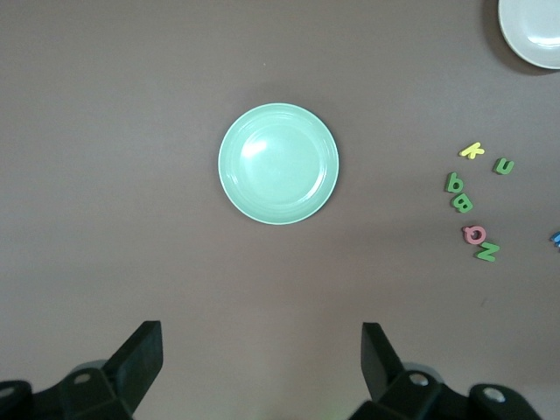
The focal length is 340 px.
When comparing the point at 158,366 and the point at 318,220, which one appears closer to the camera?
the point at 158,366

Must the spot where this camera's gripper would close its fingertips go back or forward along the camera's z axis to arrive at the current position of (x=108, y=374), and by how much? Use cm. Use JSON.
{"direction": "back", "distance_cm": 5.1}

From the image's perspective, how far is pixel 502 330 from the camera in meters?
0.62

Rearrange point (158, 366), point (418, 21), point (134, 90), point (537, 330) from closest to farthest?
point (158, 366), point (418, 21), point (134, 90), point (537, 330)

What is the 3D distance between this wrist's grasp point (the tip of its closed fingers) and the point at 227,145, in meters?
0.45

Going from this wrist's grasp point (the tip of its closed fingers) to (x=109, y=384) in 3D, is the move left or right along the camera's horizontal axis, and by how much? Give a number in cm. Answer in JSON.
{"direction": "left", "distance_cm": 4.4}

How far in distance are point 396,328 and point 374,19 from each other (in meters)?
0.54

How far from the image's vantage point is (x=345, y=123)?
0.57m

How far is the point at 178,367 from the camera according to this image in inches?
26.05

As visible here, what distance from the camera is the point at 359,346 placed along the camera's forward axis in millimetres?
637

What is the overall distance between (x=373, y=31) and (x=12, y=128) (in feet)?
2.11

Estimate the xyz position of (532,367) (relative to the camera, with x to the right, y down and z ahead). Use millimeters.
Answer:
(465, 287, 627)

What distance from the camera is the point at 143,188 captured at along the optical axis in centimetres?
60.4

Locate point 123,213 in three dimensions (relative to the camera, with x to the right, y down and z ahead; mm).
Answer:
(-289, 0, 614)

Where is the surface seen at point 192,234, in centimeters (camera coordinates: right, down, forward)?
(-16.4, 3.8, 61.5)

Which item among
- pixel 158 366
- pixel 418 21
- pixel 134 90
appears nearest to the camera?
pixel 158 366

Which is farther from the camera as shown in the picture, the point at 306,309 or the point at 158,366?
the point at 306,309

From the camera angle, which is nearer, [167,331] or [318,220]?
[318,220]

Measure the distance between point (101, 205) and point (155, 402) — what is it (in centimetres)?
40.7

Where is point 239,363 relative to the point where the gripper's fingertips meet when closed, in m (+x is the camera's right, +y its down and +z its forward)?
(-0.074, 0.228, 0.490)

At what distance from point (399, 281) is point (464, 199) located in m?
0.18

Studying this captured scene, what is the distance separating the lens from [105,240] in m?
0.62

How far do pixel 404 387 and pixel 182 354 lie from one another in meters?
0.64

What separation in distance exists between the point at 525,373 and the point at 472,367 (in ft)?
0.32

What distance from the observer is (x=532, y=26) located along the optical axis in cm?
52.2

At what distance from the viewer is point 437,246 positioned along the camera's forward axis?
598mm

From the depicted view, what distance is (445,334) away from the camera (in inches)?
24.60
